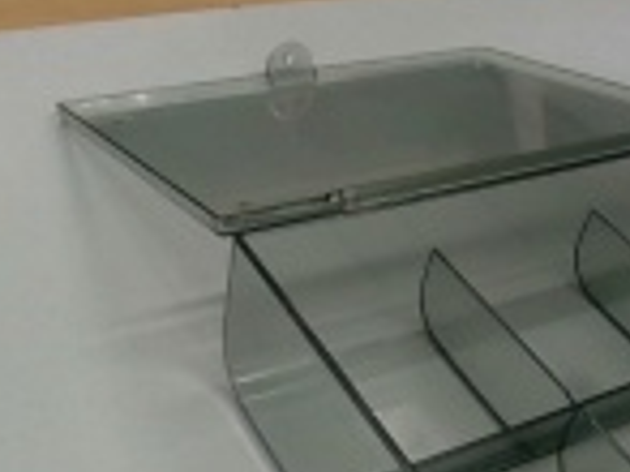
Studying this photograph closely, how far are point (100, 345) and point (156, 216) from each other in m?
0.056

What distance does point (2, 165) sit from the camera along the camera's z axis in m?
0.287

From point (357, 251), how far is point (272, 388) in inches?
1.78

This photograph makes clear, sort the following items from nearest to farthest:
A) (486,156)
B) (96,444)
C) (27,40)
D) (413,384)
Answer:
(96,444) → (413,384) → (486,156) → (27,40)

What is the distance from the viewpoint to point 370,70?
0.365 meters

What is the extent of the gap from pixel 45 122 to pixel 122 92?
0.032 m

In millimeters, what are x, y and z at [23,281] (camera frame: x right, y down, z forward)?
(-78, 12, 247)

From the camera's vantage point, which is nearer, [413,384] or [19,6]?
[413,384]

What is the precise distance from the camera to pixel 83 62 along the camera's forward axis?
0.344m

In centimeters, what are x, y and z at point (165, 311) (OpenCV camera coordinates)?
(-4.0, 2.0, 24.8)

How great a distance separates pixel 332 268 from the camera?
234mm

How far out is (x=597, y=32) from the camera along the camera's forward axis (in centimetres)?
44.3

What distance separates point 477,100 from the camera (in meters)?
0.352

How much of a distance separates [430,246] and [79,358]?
0.095 m

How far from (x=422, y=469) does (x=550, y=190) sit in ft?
0.328

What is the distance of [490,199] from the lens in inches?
9.79

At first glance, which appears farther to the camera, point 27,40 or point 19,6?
point 19,6

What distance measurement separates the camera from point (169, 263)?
26.4 cm

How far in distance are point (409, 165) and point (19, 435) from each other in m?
0.157

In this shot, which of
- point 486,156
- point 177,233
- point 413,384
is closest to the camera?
point 413,384

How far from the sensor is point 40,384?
221 millimetres

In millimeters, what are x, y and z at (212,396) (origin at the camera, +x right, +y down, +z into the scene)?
(-25, 40, 227)
